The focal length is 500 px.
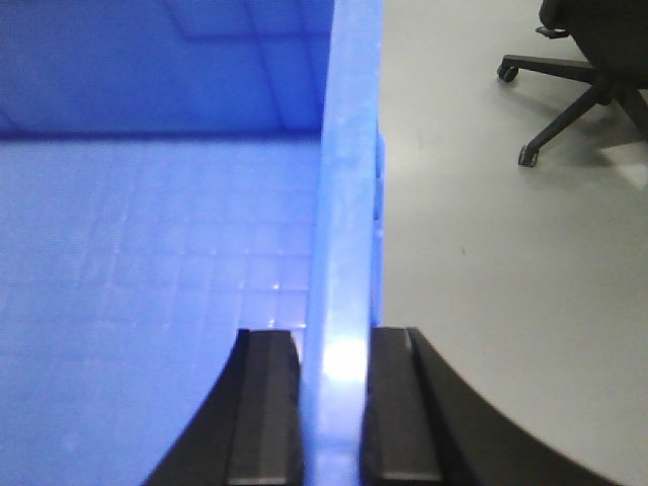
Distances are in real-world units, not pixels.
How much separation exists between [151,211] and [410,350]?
0.808 feet

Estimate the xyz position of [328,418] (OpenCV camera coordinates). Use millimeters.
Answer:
(1, 37, 97)

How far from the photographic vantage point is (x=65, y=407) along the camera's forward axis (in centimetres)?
27.0

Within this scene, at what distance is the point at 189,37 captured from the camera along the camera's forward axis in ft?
0.976

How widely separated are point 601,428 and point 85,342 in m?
1.470

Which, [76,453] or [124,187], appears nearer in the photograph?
[76,453]

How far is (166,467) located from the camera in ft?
0.231

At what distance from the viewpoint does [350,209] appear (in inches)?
3.92

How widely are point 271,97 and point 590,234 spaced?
1.055m

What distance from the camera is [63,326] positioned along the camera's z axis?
288 millimetres

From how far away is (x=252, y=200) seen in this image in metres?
0.313

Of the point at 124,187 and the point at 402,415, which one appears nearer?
the point at 402,415

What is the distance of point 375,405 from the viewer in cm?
8.9

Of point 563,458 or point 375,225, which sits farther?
point 375,225

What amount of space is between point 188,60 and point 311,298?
0.237 meters

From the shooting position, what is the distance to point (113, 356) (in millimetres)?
279

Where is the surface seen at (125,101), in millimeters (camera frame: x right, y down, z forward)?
(-123, -79, 312)

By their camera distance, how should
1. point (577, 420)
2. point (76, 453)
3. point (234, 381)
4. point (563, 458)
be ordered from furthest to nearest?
1. point (577, 420)
2. point (76, 453)
3. point (234, 381)
4. point (563, 458)

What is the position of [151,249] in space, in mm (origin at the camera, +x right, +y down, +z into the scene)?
(-104, 13, 303)

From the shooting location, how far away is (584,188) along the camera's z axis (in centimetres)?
127.9

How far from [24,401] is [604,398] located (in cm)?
127.3

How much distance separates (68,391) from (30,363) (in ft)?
0.095

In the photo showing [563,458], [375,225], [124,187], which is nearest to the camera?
[563,458]
